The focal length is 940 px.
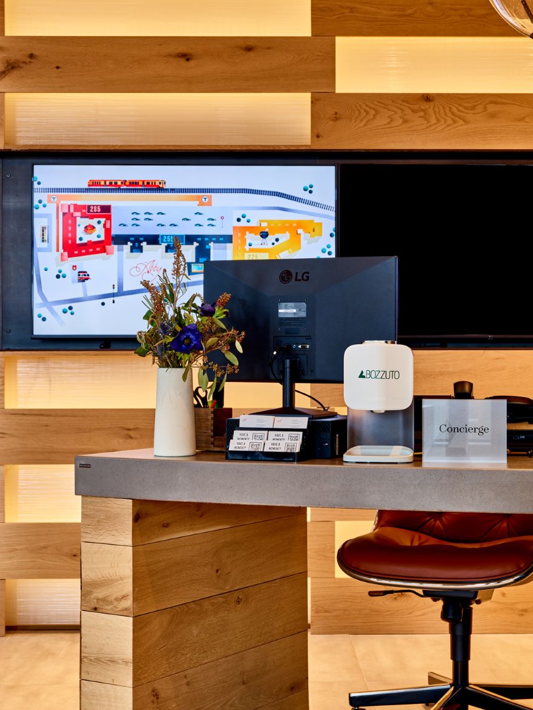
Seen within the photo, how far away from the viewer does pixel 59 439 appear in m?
4.02

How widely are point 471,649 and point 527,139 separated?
7.08 feet

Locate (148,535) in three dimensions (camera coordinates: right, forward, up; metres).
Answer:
(-0.30, 2.41, -0.46)

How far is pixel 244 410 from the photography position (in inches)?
158

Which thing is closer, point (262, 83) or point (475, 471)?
point (475, 471)

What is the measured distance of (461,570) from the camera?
255 centimetres

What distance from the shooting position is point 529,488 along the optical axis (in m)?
2.08

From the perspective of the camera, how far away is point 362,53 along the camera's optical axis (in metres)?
4.14

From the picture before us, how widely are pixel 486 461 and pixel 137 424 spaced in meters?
2.08

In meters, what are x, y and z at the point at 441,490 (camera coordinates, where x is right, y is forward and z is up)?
(0.40, 2.13, -0.31)

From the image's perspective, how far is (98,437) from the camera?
13.2 ft

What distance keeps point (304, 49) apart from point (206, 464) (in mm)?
2368

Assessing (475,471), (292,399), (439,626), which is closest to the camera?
(475,471)

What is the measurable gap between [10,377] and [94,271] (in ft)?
1.98

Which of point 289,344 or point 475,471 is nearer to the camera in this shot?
point 475,471

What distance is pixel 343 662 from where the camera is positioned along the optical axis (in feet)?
11.6

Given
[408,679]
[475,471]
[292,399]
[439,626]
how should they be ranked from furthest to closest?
[439,626]
[408,679]
[292,399]
[475,471]

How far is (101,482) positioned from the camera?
2.41m

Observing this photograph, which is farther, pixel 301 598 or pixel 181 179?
pixel 181 179

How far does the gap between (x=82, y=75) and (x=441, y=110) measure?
154 cm

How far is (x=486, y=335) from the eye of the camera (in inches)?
160

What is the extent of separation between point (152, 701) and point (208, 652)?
0.23 meters

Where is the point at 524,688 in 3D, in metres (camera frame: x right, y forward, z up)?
(0.81, 2.89, -1.05)
